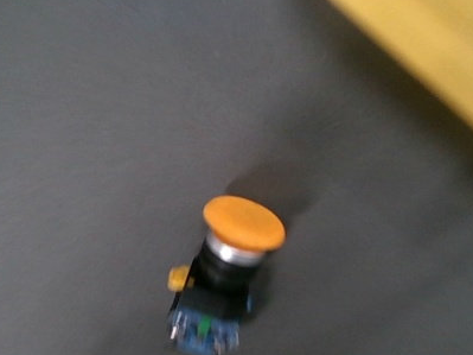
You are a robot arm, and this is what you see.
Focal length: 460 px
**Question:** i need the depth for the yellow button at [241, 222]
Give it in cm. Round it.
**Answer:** 21

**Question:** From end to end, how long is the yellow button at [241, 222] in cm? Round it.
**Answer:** 4

